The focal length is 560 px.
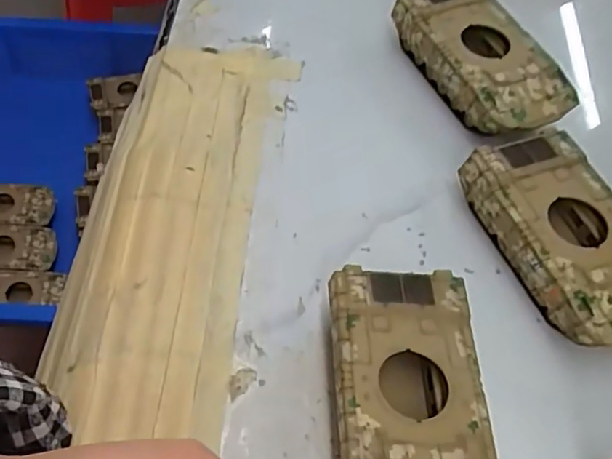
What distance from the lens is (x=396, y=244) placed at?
270mm

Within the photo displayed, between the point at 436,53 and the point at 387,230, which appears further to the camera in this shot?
the point at 436,53

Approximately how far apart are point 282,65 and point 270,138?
50 mm

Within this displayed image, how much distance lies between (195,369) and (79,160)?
1.672 feet

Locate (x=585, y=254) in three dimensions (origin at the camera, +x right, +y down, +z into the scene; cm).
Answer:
(10.8, 1.1, 25.5)

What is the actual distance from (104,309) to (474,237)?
168 mm

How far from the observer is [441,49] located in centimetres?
31.0

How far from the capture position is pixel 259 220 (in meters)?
0.262

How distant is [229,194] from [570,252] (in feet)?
0.467

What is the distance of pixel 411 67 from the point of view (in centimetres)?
33.2

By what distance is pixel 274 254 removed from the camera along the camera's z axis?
0.255m

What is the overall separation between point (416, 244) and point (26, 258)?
39.5 cm

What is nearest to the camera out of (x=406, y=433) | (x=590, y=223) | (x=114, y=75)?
(x=406, y=433)

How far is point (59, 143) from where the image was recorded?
2.110 feet

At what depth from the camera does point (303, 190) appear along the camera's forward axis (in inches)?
10.80

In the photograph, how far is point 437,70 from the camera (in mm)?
312

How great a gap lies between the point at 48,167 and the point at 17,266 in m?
0.184

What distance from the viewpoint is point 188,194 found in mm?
251

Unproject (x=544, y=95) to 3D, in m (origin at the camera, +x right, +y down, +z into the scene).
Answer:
(0.109, -0.062, 0.305)

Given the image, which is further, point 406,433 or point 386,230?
point 386,230

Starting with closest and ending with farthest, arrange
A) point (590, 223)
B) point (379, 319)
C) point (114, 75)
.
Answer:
point (379, 319)
point (590, 223)
point (114, 75)

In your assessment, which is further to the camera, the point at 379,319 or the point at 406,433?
the point at 379,319

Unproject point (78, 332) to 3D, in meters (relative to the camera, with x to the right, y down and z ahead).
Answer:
(-0.091, 0.042, 0.212)
